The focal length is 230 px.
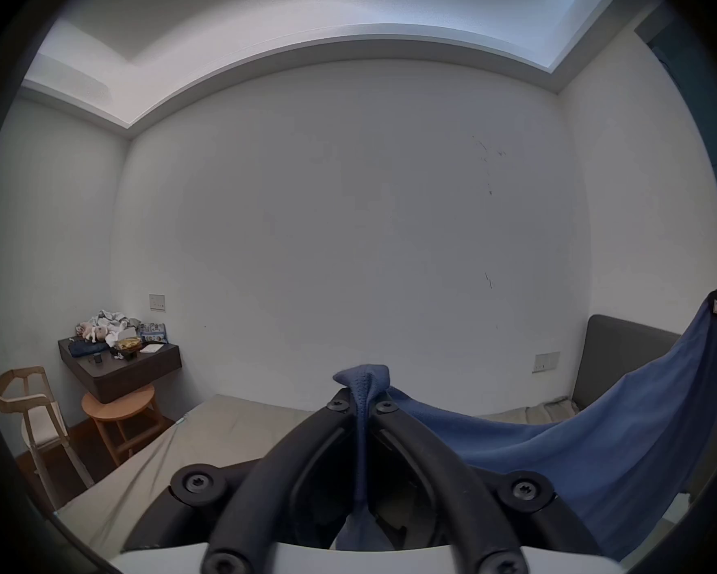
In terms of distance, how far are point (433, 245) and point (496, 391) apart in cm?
75.9

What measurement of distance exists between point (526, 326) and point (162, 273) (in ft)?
6.419

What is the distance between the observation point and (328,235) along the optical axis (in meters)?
0.939

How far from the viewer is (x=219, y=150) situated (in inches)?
38.17

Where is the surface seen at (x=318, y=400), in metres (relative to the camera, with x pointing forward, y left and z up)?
(0.991, 0.192, -0.528)

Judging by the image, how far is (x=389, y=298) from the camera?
929mm

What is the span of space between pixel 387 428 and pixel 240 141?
1.350m

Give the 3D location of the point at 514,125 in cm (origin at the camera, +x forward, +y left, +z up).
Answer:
(80.8, -78.7, 82.6)

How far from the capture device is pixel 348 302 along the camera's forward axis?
0.947 metres

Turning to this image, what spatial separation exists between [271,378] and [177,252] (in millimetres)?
867

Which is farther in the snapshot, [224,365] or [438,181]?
[224,365]

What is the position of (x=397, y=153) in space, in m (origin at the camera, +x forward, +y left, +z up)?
(0.887, -0.164, 0.576)

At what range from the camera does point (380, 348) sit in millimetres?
945

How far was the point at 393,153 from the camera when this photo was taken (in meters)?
0.889

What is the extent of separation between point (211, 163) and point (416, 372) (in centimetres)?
147.6

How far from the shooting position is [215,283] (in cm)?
101.2

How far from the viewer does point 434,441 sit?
0.062 metres

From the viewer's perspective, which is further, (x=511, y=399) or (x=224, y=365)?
(x=224, y=365)

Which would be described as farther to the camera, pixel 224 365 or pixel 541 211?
pixel 224 365

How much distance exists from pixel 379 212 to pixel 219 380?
46.38 inches

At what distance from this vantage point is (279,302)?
0.979m
